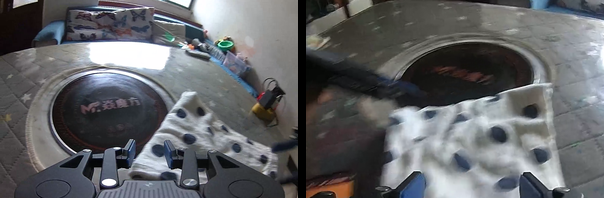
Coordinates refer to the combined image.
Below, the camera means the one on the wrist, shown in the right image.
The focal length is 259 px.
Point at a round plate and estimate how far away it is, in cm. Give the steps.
Location: (471, 69)
Edges: (409, 82), (526, 59)
Size in the image = sqrt((526 - 409)^2 + (82 - 59)^2) = 119 px
Real size: about 20.9 cm
Distance = focal length * real size / size in the image = 259 * 20.9 / 119 = 45.5 cm
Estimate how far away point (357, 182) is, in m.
0.251
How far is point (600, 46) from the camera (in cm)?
46.2
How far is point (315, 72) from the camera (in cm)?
19.6
